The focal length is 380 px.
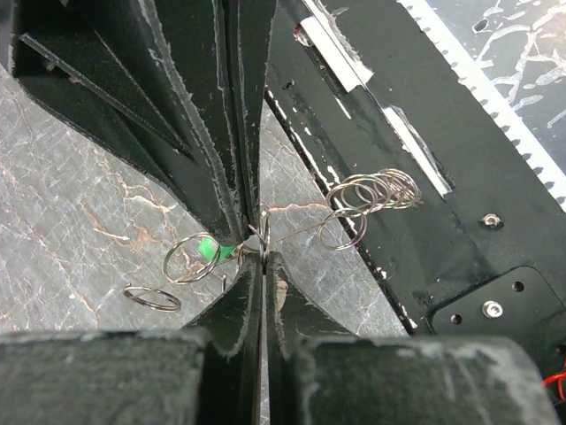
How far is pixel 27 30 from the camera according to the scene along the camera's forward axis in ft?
0.273

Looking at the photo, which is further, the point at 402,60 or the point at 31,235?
the point at 31,235

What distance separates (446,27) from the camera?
26.5 centimetres

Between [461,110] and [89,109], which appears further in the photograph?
[461,110]

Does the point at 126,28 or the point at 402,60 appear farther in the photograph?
the point at 402,60

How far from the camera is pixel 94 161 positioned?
1.024 feet

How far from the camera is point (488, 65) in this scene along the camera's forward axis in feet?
0.837

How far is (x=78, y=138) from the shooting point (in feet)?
1.046

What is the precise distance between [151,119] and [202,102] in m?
0.022

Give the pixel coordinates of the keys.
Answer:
[209,251]

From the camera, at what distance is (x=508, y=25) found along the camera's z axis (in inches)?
10.09

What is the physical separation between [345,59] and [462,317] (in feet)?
0.625

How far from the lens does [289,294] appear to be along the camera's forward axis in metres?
0.103

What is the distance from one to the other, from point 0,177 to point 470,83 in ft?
1.273

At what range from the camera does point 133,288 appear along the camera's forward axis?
288 mm

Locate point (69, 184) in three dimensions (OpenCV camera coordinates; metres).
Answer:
(-0.180, -0.023, 0.314)

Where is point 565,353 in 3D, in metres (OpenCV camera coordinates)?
(0.161, 0.080, 0.220)

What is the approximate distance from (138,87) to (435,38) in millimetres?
238
